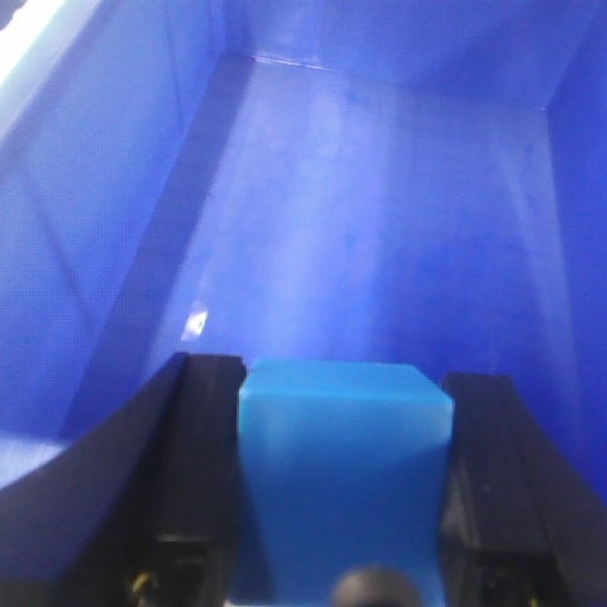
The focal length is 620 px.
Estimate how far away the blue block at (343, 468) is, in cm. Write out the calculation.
Physical size ~ 3.3 cm
Opposite edges: (339, 577), (347, 363)
Size in the image = sqrt((347 - 339)**2 + (577 - 363)**2) = 214 px
Depth = focal length * physical size / size in the image = 620 * 3.3 / 214 = 9.6 cm
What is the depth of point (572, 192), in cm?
47.9
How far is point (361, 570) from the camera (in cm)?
9.7
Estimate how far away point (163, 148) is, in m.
0.455
